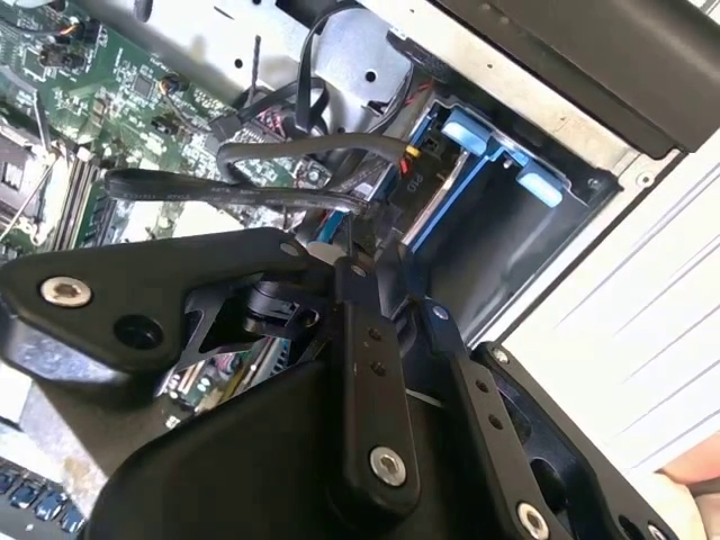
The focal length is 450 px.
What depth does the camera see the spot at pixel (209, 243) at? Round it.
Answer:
The spot at pixel (209, 243) sits about 10 centimeters away.
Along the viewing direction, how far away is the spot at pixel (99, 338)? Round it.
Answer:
Close to 6 centimeters.
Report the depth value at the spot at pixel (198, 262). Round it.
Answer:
I'd say 9 centimeters.
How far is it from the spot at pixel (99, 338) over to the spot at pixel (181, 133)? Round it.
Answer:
roughly 28 centimeters
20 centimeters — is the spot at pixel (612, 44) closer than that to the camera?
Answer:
yes
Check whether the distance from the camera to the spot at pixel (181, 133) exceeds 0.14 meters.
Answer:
yes
